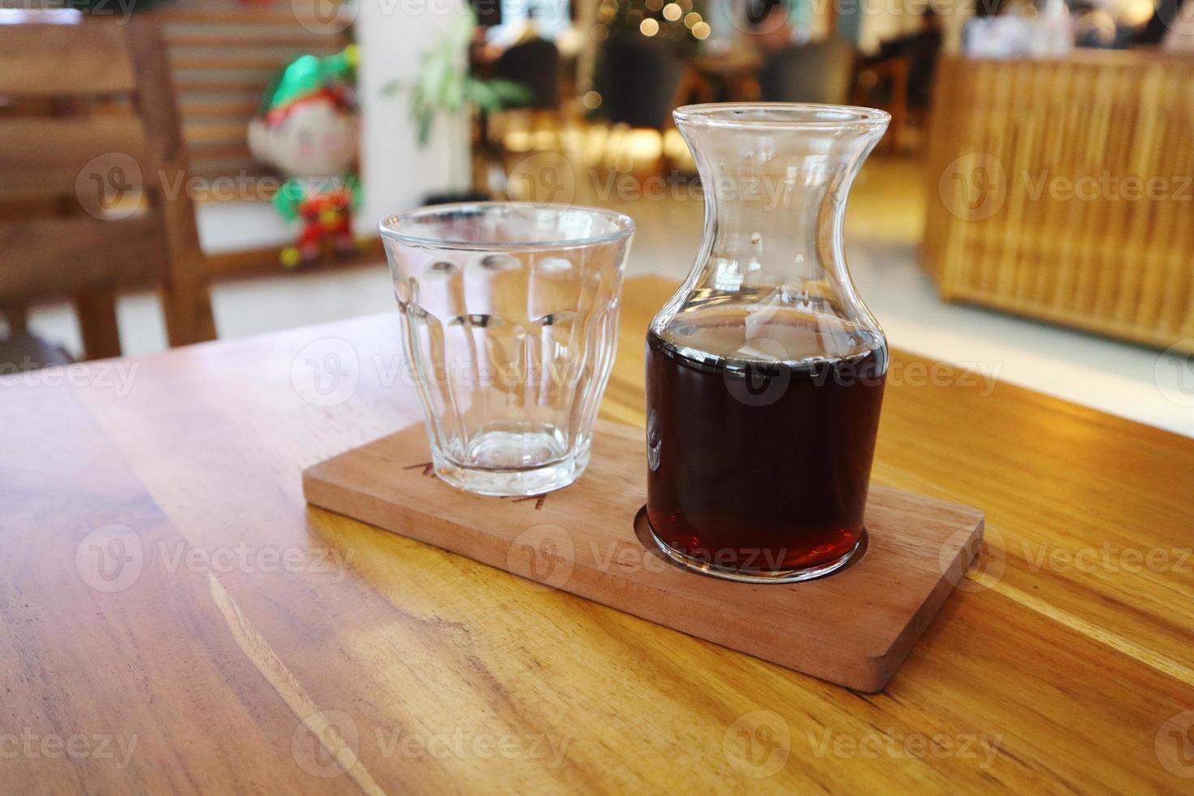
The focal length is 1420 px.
Give me the direct distance from the wooden serving board at x=652, y=585 to the glass rim at x=485, y=244. Round it. Use a full sentence.
The 3D distance between the wooden serving board at x=652, y=585 and the glass rim at x=485, y=244 comes to 12 cm.

Looking at the picture, what's the actual width of the glass carafe at x=767, y=353? Round it. Use a full sentence.
The glass carafe at x=767, y=353 has a width of 7 cm.

Sanity check: how long is the glass carafe at x=767, y=353 really? Round it. Use a full sentence.
The overall length of the glass carafe at x=767, y=353 works out to 14 cm.

Tell me the width of the clear glass tumbler at x=508, y=335 in the real world. Round it. Use a full sentence.
To fit around the clear glass tumbler at x=508, y=335, the fingers should spread 7 cm.

Tell me the actual length of the glass rim at x=485, y=244. Round it. Use a full sentence.
The estimated length of the glass rim at x=485, y=244 is 8 cm.

Estimate, in the real 3D scene, the distance from the glass carafe at x=767, y=353 to the clear glass tumbler at x=508, y=335. Round it. Use a full sentence.
distance from the glass carafe at x=767, y=353 to the clear glass tumbler at x=508, y=335 is roughly 11 cm

